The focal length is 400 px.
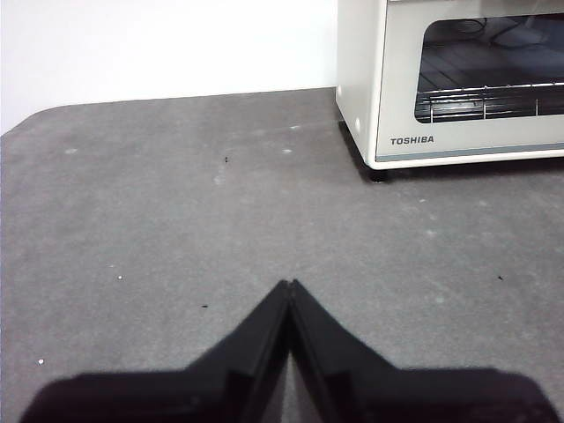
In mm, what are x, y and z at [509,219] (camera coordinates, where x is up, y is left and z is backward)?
(-7, -194, -354)

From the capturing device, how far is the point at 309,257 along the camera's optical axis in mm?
324

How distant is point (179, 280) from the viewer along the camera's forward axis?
1.013 feet

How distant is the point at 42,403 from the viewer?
0.174 feet

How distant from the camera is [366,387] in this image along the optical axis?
0.054 meters

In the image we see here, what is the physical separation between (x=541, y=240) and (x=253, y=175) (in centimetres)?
28.0

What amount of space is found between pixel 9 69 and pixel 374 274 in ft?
2.246

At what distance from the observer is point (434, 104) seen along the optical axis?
1.197 feet

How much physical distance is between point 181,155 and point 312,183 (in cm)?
18.2

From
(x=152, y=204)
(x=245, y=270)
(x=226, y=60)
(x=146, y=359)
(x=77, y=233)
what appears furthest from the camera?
(x=226, y=60)

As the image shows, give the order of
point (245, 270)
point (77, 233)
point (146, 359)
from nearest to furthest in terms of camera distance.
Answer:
point (146, 359), point (245, 270), point (77, 233)

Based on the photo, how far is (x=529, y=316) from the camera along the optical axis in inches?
10.35

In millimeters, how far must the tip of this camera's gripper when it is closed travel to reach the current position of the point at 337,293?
172

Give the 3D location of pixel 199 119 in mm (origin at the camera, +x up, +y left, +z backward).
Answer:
(141, 135, -607)

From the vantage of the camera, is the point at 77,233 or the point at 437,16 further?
the point at 77,233

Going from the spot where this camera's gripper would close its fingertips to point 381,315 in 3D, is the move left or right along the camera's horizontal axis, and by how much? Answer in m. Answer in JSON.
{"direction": "right", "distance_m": 0.061}

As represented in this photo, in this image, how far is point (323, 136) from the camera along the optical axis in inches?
20.87

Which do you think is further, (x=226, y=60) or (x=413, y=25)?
(x=226, y=60)

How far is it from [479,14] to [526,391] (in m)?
0.346

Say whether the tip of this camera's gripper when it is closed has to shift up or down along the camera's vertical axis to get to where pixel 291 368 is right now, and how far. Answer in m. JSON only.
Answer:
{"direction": "down", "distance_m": 0.064}

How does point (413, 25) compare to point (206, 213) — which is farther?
point (206, 213)

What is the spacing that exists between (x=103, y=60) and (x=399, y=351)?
64.4cm

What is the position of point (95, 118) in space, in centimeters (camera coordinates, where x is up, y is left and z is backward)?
(14.7, 30.3, -63.2)

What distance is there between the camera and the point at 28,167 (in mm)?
492

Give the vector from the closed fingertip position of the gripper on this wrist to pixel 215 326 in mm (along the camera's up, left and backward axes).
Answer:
(-47, 50, -146)

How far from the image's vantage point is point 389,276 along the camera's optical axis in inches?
11.87

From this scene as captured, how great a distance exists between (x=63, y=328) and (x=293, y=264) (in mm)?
167
